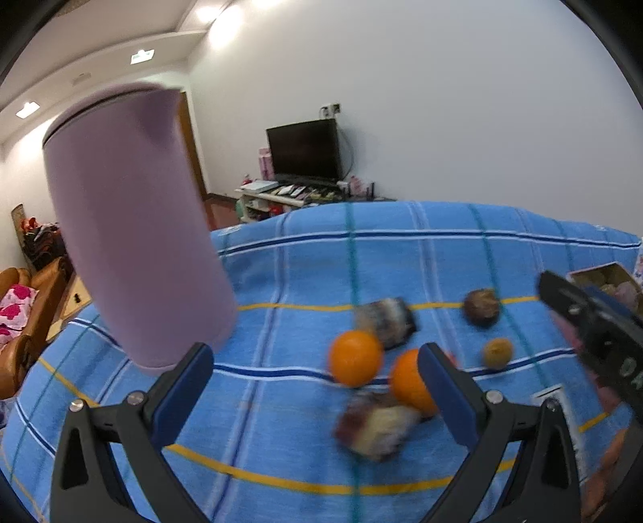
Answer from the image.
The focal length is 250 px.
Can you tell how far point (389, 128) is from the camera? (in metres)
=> 1.25 metres.
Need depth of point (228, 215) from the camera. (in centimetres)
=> 312 centimetres.
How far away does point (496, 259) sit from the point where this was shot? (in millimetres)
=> 219 millimetres.
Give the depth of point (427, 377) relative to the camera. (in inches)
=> 4 inches.
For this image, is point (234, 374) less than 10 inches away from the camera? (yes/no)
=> Yes.
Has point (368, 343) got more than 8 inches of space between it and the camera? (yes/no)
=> No.
